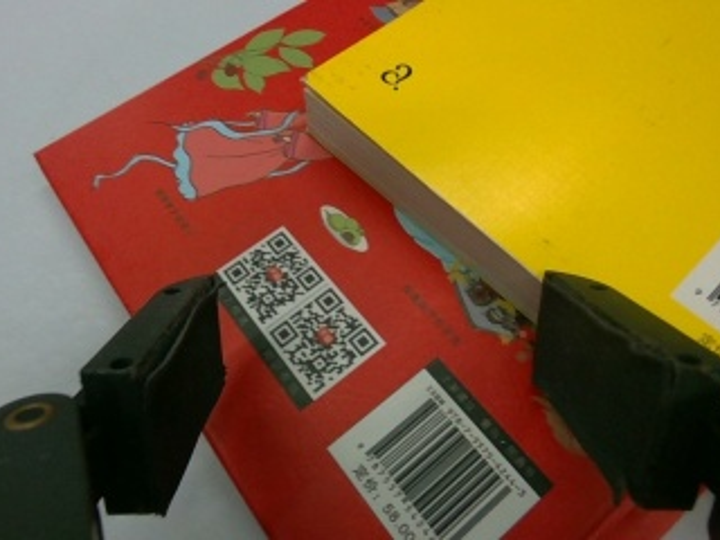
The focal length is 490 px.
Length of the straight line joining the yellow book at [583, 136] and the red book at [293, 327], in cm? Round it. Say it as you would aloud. Eight centimetres.
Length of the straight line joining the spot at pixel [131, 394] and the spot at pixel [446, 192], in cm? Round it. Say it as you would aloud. Seven centimetres.
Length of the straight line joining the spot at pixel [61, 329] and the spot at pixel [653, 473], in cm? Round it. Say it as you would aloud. Fourteen centimetres.
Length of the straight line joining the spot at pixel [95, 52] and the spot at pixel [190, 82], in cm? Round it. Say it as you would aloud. Six centimetres.
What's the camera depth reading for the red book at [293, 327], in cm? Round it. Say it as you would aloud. Twelve centimetres.
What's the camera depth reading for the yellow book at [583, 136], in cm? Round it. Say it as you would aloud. Ten centimetres.
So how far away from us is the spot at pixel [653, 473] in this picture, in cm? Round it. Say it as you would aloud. Seven centimetres.
